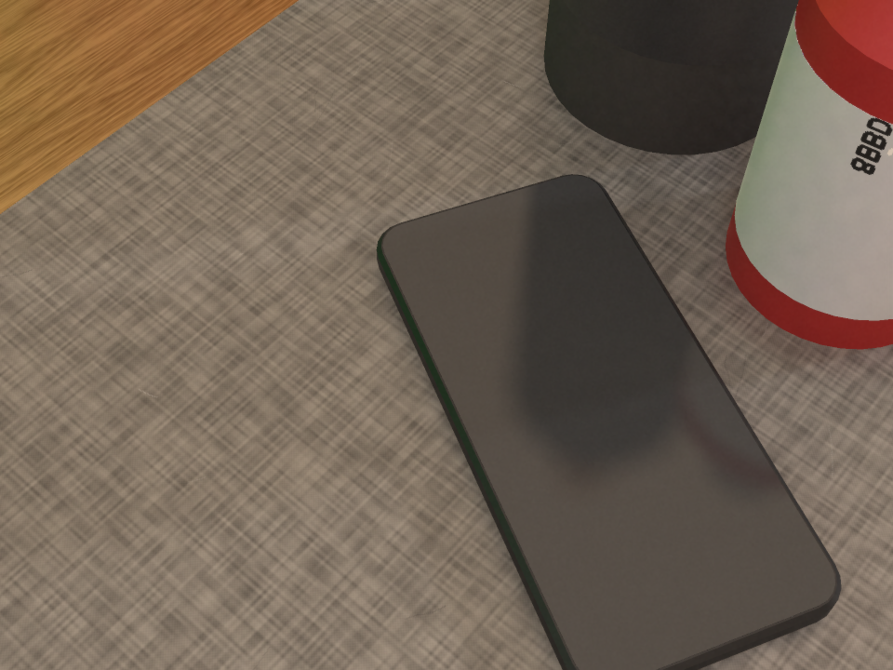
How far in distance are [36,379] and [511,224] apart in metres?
0.149

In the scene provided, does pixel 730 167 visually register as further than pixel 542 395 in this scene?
Yes

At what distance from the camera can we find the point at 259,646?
1.050 ft

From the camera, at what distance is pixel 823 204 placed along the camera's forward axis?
334 millimetres

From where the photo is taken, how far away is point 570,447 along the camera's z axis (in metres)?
0.345

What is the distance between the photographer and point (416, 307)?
37.1 centimetres

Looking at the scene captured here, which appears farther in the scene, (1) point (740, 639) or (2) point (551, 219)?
(2) point (551, 219)

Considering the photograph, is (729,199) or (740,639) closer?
(740,639)

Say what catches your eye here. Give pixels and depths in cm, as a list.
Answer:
- phone (603, 434): 34.8 cm

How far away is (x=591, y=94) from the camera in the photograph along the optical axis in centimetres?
41.3

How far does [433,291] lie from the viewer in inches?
14.76

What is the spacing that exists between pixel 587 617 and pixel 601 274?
0.110 meters

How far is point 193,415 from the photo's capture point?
35.9cm

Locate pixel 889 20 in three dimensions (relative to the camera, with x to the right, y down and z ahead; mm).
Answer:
(103, -73, 290)

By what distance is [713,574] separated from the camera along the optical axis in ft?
1.064

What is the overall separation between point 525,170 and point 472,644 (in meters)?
0.164

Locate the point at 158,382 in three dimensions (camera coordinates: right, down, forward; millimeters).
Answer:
(-84, 14, 365)

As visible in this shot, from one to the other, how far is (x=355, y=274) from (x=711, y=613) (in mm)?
149
